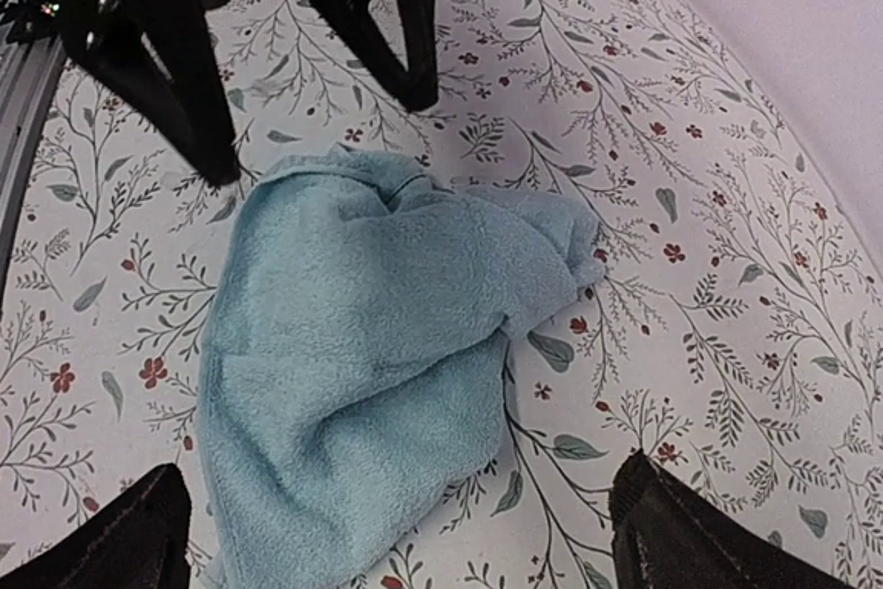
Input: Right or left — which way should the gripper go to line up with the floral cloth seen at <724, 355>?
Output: right
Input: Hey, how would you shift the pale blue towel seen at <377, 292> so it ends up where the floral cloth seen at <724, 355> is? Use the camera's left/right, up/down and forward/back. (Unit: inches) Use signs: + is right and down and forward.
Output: (8.9, 2.2, 2.4)
